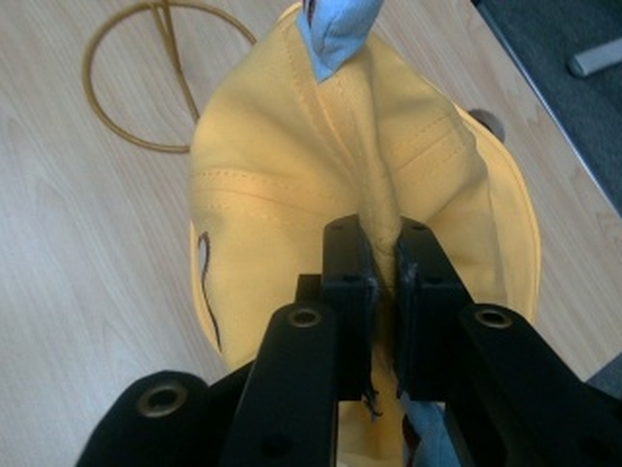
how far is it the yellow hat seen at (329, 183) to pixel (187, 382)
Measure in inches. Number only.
3.2
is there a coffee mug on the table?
no, there's no coffee mug in view.
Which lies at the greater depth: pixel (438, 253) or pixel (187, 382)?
pixel (438, 253)
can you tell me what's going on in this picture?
a black gripper is pinching a yellow fabric item, maybe a hat, over a light wood-look table with a looped cord nearby.
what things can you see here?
a yellow fabric item with light blue bits, a tan looped cord, a black gripper, a wood-look table and some dark floor.
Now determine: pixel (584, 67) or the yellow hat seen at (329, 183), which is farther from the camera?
pixel (584, 67)
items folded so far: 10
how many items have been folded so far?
10 items
